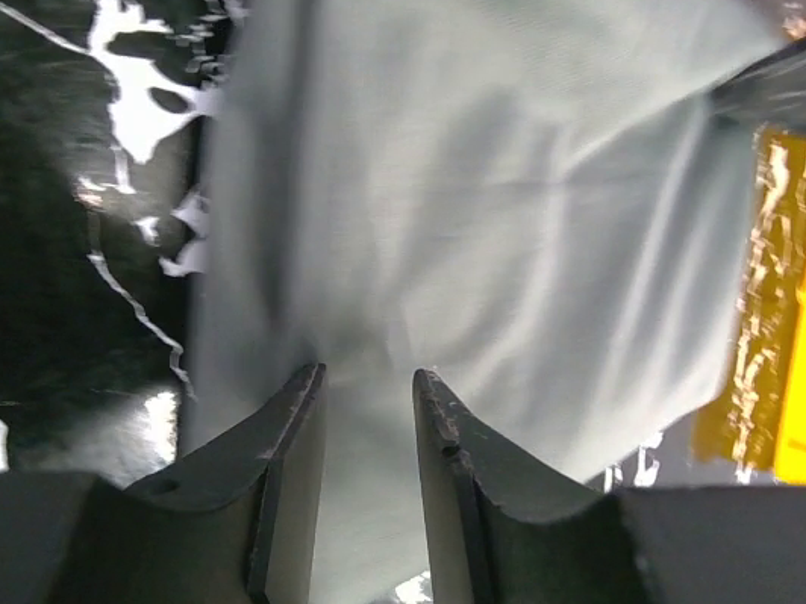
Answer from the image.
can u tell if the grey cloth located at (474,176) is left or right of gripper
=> Right
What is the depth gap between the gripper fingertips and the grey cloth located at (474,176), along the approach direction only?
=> About 7.2 cm
